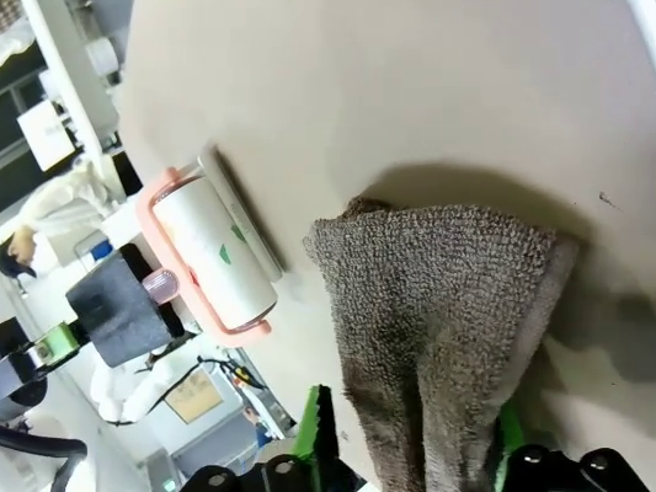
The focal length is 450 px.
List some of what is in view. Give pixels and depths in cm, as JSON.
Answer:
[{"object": "towel", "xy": [447, 338], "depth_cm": 11.3}]

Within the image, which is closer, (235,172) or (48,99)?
(235,172)

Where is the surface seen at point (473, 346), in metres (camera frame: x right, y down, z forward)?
(0.036, 0.025, 0.107)

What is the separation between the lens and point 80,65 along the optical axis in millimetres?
1309

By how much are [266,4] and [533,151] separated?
120 mm

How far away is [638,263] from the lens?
91 mm

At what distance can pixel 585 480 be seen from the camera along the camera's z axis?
0.079 m

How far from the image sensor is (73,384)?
479.6cm

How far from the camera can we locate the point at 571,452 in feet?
0.476

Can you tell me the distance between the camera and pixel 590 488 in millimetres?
76

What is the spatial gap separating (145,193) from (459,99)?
242mm

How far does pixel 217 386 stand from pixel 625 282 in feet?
10.321

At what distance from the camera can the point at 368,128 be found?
0.156 meters

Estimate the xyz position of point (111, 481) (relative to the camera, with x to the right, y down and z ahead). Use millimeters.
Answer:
(-2343, 2514, 3987)

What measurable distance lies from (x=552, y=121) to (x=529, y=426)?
0.419 feet

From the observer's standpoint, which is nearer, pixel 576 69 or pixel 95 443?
pixel 576 69

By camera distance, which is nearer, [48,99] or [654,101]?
[654,101]

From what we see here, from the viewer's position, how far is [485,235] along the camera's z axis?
104mm
